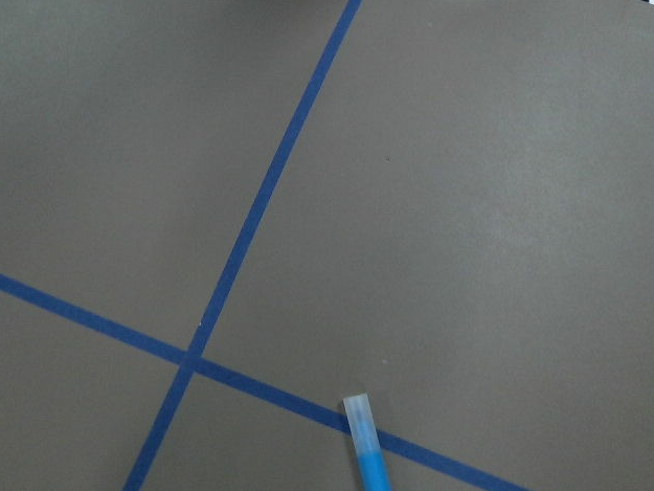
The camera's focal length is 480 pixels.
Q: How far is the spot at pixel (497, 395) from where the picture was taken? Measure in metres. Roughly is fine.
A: 0.31
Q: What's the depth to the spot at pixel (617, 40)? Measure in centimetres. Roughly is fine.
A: 39
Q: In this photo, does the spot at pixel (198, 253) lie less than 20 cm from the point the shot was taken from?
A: no
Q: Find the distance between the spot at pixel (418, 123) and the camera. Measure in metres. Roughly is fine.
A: 0.37
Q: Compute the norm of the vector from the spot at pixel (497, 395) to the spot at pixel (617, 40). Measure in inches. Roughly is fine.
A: 12
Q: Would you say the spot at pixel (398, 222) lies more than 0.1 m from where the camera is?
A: yes
